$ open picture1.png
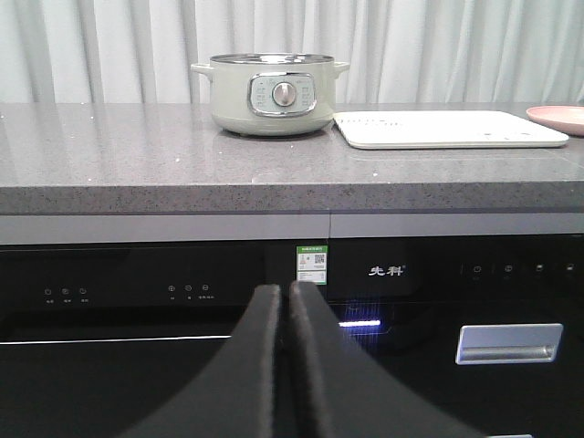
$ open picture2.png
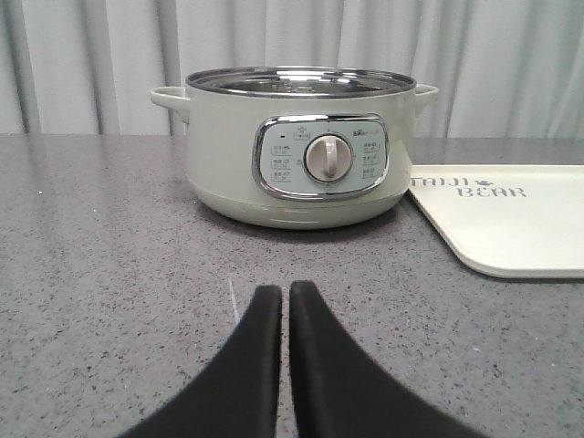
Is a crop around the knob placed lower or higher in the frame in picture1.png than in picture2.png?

higher

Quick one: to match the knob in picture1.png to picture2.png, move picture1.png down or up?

down

